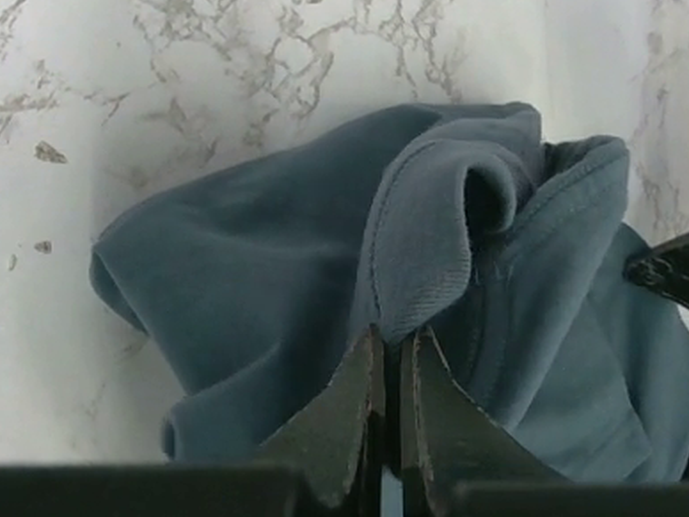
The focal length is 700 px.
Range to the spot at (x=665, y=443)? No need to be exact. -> Approx. 36cm.
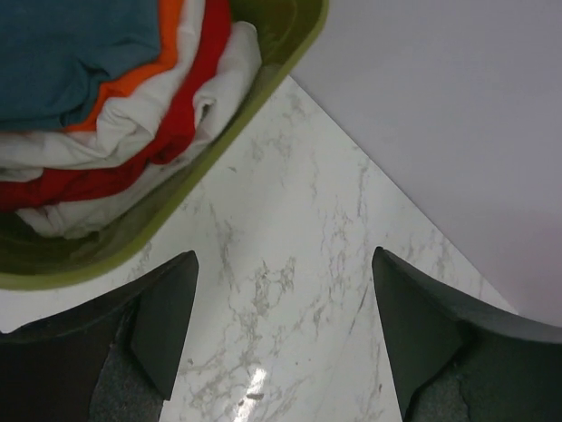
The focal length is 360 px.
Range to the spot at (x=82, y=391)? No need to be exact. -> Approx. 7cm.
